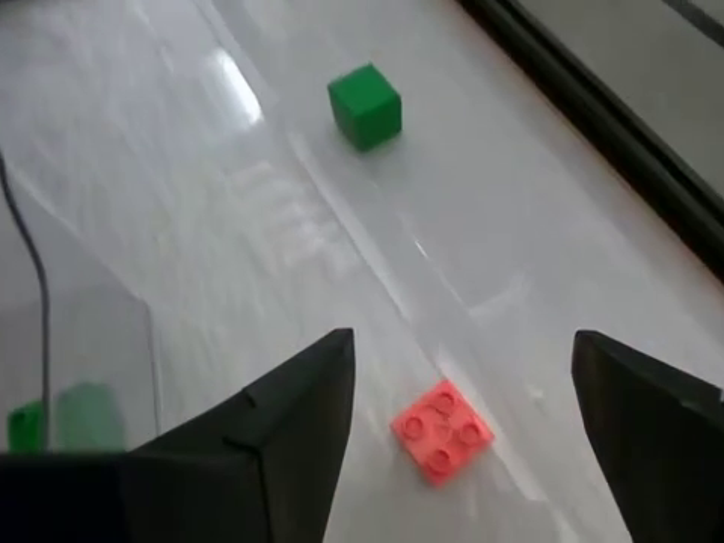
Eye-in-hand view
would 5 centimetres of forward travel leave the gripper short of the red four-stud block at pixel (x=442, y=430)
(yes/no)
Yes
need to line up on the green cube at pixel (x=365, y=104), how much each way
3.9 centimetres to the left and 4.8 centimetres up
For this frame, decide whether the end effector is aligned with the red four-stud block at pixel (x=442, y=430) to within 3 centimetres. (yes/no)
No
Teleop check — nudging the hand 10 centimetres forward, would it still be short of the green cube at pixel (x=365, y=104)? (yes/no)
Yes
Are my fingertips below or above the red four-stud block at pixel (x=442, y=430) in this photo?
Above
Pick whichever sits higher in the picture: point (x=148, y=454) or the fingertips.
The fingertips
